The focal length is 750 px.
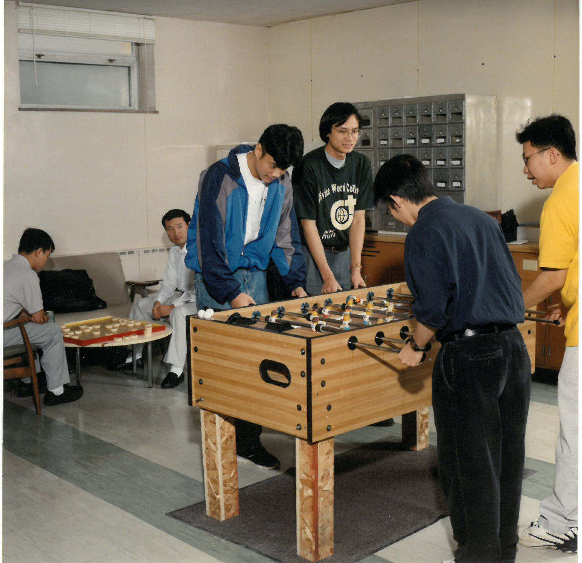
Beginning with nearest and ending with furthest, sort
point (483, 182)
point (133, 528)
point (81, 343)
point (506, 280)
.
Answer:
point (506, 280) < point (133, 528) < point (81, 343) < point (483, 182)

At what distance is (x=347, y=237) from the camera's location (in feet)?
15.5

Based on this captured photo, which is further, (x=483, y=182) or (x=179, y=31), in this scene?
(x=179, y=31)

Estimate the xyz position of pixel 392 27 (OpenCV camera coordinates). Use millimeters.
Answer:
(962, -2400, 7125)

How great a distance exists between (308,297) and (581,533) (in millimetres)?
1619

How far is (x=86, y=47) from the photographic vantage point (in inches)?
284

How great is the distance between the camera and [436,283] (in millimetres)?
2553

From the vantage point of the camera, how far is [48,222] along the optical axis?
6.91 m

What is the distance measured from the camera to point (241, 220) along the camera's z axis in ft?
12.2

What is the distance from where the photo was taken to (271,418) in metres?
3.00

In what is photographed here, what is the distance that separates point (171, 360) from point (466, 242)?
3673mm

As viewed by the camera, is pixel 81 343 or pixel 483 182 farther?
pixel 483 182

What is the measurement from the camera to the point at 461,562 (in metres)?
2.74

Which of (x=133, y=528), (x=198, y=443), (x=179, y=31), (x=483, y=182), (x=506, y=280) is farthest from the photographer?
(x=179, y=31)

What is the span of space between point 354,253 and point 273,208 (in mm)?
995

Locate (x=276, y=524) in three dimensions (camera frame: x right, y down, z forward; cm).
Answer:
(-7, 108, 336)

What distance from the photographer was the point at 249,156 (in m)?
3.71

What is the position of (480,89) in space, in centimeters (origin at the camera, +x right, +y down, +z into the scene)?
(164, -166, 651)

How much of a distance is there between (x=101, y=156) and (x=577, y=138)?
4.25m

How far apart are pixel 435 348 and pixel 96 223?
4.66m

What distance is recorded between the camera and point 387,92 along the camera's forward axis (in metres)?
7.25

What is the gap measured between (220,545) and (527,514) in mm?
1394

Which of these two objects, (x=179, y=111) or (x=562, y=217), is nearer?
(x=562, y=217)
